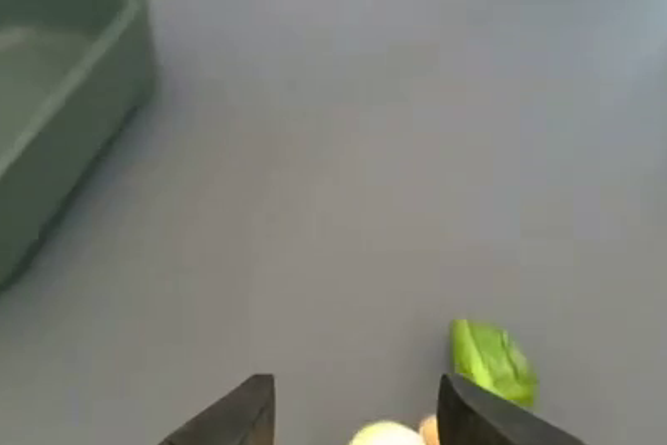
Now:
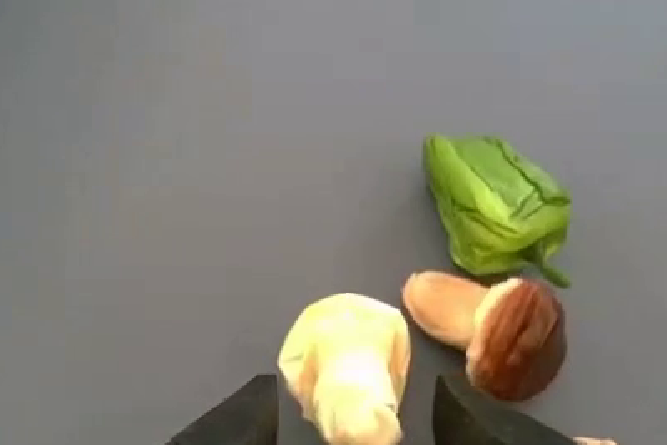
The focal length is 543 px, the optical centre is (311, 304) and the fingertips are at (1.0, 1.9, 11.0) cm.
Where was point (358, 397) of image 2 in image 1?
out of view
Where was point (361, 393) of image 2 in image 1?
out of view
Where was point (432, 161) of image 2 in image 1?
[450, 337]
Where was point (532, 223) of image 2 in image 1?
[509, 390]
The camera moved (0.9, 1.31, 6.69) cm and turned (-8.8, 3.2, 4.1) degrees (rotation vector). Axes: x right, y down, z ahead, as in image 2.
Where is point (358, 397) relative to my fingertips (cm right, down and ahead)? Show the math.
In image 1: out of view, so can't triangulate
Depth by eye ≈ 9.9 cm
Right of the camera = (x − centre x) × depth ÷ focal length = (358 − 311) × 9.9 ÷ 543 = 0.9 cm
Down from the camera = (y − centre y) × depth ÷ focal length = (397 − 304) × 9.9 ÷ 543 = 1.7 cm
Offset = (right, down, depth) − fingertips = (0.9, 1.7, 9.9) − (1.0, 1.9, 11.0) = (-0.1, -0.2, -1.1) cm
Between the fingers? yes
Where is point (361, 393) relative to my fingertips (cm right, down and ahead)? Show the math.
In image 1: out of view, so can't triangulate
Depth by eye ≈ 10.0 cm
Right of the camera = (x − centre x) × depth ÷ focal length = (361 − 311) × 10.0 ÷ 543 = 0.9 cm
Down from the camera = (y − centre y) × depth ÷ focal length = (393 − 304) × 10.0 ÷ 543 = 1.6 cm
Offset = (right, down, depth) − fingertips = (0.9, 1.6, 10.0) − (1.0, 1.9, 11.0) = (-0.1, -0.3, -1.0) cm
Between the fingers? yes
